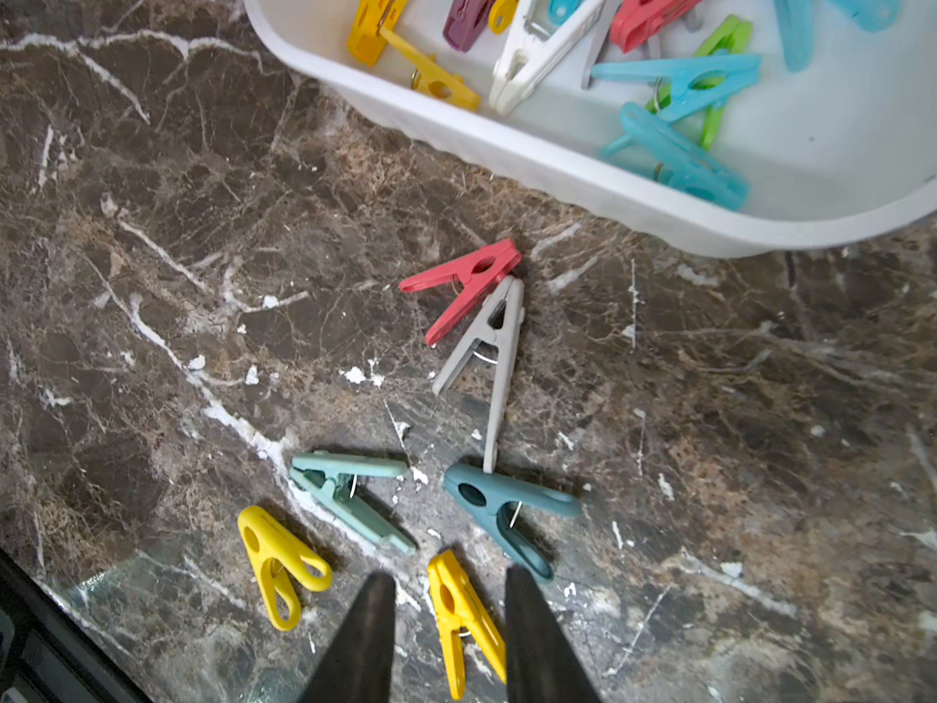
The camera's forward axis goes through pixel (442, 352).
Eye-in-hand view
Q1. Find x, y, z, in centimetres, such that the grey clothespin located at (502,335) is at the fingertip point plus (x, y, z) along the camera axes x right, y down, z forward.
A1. 2.3, -5.7, 8.5

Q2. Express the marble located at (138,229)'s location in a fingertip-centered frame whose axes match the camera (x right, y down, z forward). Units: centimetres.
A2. -19.0, -12.0, 16.7

